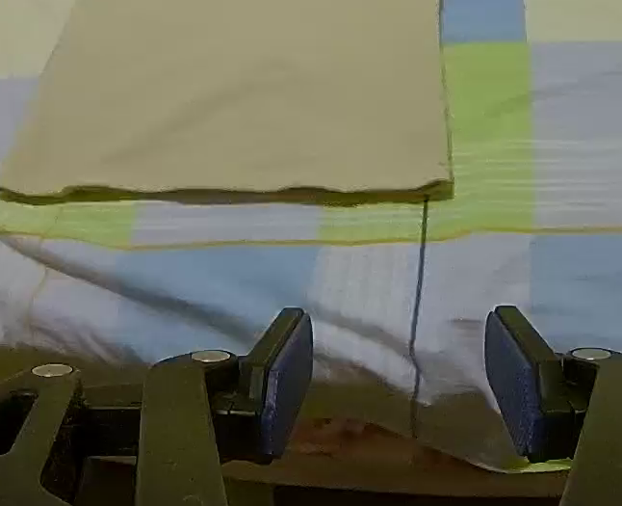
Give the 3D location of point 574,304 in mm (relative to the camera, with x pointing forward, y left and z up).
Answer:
(441, -166, -35)

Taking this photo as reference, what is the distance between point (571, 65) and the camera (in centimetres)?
52.1

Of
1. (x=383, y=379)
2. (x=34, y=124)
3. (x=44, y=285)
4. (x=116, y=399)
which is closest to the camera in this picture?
(x=116, y=399)

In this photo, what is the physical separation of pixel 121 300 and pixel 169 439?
0.451 metres

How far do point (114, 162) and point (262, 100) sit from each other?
130 millimetres

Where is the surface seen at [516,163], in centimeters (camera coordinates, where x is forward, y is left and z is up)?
(49.4, -14.4, 6.2)

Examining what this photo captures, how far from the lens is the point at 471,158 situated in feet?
1.657

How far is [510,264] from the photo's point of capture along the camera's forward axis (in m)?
0.463

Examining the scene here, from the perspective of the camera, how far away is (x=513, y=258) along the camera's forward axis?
464 millimetres

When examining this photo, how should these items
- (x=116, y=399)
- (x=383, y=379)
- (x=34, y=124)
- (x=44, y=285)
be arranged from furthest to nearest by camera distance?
(x=34, y=124), (x=44, y=285), (x=383, y=379), (x=116, y=399)

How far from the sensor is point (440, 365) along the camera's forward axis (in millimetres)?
450

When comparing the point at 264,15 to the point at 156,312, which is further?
the point at 264,15

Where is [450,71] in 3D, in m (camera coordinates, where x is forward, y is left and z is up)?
(0.541, -0.107, 0.139)

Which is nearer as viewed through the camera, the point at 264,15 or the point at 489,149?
the point at 489,149

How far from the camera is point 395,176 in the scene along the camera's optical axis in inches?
20.05

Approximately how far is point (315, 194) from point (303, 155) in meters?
0.034

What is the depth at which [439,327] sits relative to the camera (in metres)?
0.458

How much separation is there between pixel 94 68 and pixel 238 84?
0.146 m

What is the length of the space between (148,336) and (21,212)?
166mm

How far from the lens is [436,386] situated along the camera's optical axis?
453 mm

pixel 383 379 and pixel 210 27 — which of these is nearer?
pixel 383 379

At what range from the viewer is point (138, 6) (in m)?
0.640

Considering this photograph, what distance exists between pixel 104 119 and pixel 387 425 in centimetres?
33.5
